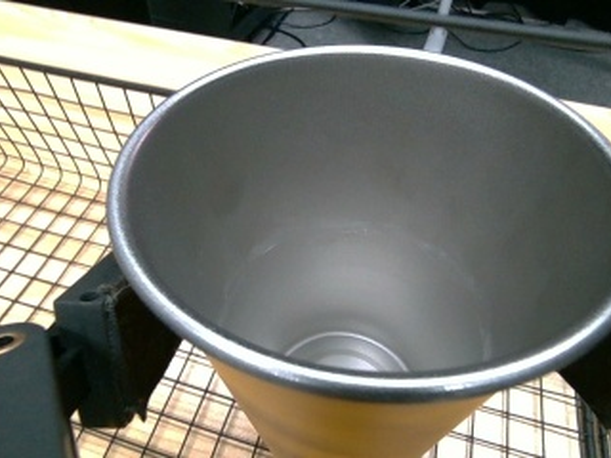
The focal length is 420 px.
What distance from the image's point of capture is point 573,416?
16.0 centimetres

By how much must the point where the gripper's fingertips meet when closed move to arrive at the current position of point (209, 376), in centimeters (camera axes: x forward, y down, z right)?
(5.9, 5.4, -5.2)

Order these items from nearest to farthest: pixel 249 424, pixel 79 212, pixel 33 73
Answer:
pixel 249 424, pixel 79 212, pixel 33 73

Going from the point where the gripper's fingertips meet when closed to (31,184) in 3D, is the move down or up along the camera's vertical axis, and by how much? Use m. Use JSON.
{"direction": "up", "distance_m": 0.032}

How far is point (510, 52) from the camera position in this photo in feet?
4.98

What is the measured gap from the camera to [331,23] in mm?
1673

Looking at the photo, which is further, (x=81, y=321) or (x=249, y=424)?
(x=249, y=424)

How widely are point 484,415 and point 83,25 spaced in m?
0.41

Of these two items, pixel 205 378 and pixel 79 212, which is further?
pixel 79 212

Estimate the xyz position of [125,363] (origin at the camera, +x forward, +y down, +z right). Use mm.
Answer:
(68, 22, -29)

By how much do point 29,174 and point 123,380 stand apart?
0.23 metres

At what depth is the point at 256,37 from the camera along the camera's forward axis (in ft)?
5.27

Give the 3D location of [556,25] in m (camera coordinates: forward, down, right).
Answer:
(1.632, -0.822, 1.014)

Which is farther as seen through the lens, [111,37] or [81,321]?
[111,37]

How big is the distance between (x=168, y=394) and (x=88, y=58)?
277 mm

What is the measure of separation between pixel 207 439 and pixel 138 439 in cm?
2.6

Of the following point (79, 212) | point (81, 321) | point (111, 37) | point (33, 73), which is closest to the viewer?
point (81, 321)

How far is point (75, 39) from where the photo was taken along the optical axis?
1.120ft

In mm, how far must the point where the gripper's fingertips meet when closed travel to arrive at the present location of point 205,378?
97

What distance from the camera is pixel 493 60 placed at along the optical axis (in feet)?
4.87

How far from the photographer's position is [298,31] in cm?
163.7

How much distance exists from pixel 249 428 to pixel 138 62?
0.924 ft

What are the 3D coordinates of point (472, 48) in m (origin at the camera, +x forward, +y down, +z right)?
(1.533, -0.678, 0.628)

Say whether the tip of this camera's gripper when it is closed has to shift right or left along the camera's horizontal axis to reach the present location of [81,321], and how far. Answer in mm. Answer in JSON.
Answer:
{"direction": "left", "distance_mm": 47}

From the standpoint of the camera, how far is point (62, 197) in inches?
9.23

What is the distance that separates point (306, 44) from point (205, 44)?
135.4 cm

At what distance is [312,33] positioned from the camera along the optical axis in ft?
5.33
